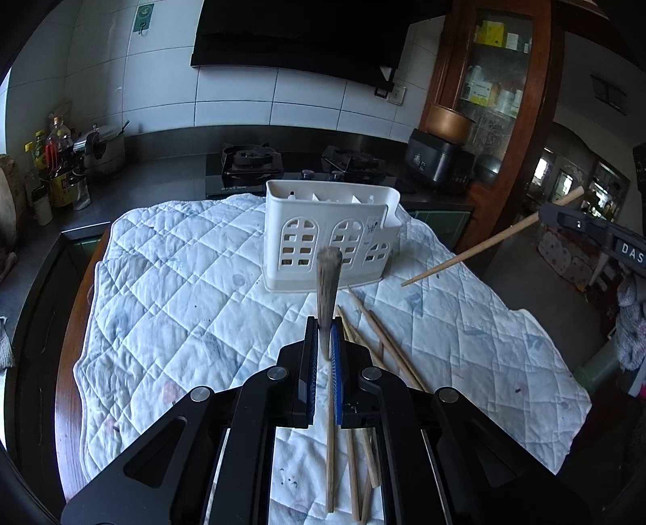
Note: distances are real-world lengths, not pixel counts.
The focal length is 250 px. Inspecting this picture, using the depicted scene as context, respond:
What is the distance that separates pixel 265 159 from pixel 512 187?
1.034 meters

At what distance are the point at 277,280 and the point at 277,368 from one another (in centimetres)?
26.3

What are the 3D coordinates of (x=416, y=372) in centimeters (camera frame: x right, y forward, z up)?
(11.2, 27.2, -13.8)

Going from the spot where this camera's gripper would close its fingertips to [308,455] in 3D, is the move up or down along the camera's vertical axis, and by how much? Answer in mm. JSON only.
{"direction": "down", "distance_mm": 149}

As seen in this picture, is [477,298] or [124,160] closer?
[477,298]

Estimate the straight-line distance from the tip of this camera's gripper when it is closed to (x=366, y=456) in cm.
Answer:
17.2

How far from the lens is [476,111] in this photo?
3.078 ft

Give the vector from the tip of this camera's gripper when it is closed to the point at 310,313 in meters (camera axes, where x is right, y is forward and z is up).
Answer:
(-0.020, 0.200, -0.035)

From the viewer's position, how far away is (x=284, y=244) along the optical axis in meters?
0.304

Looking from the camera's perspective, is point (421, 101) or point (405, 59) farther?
point (421, 101)

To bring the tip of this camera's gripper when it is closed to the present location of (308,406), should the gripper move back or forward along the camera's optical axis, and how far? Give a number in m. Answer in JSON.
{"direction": "back", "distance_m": 0.061}

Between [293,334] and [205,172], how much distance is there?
0.670 meters

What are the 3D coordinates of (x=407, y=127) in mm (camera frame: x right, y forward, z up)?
(465, 1215, 763)

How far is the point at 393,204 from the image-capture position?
371mm

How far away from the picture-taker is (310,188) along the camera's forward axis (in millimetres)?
329

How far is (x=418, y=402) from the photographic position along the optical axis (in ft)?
0.230

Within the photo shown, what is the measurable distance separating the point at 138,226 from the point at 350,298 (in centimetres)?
44.3

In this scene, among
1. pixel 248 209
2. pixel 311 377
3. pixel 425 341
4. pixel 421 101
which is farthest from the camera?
pixel 421 101

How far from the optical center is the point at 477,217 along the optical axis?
1037 millimetres

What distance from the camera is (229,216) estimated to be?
48.3cm

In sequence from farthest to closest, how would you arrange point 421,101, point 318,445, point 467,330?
point 421,101
point 467,330
point 318,445

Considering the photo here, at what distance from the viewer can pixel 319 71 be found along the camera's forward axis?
810mm

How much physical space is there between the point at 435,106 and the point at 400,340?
3.366 feet

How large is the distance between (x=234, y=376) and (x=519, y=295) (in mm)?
2576

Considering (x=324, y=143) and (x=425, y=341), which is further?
(x=324, y=143)

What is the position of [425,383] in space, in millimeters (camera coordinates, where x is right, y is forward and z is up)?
(125, 268, -153)

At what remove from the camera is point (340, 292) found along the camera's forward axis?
374 millimetres
